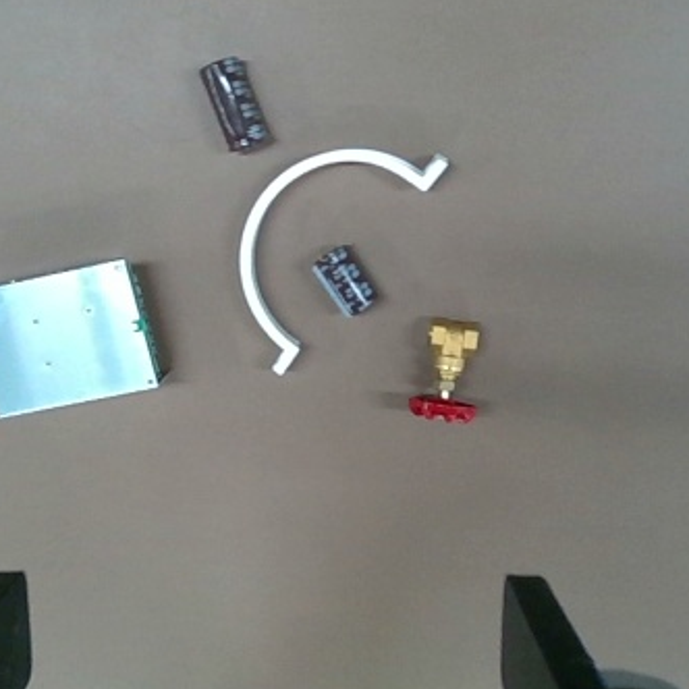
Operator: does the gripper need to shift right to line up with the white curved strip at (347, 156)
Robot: Yes.
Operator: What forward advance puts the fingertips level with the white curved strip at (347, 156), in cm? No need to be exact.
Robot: 42 cm.
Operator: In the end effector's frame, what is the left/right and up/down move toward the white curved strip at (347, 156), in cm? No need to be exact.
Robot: 3 cm right, 14 cm up.
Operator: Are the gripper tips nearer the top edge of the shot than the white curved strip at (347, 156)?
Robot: No.
